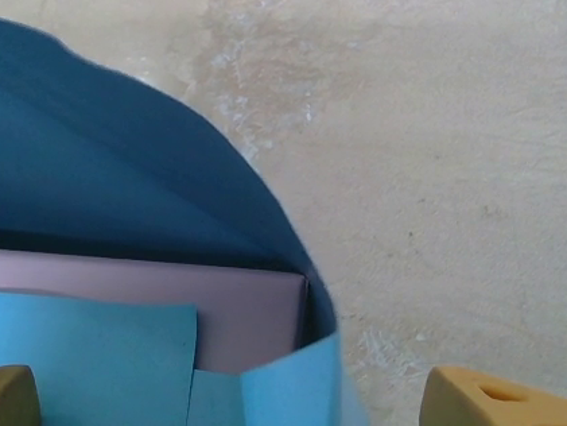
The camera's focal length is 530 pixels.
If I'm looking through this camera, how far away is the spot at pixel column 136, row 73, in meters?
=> 0.308 meters
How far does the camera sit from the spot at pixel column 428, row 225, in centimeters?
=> 24.5 centimeters
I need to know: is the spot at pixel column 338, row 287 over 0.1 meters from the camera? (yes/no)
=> Yes
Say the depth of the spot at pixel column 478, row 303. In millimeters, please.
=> 230 millimeters
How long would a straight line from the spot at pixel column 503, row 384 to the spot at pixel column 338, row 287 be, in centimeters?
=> 15.4 centimeters
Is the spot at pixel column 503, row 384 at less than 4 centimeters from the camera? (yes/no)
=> No
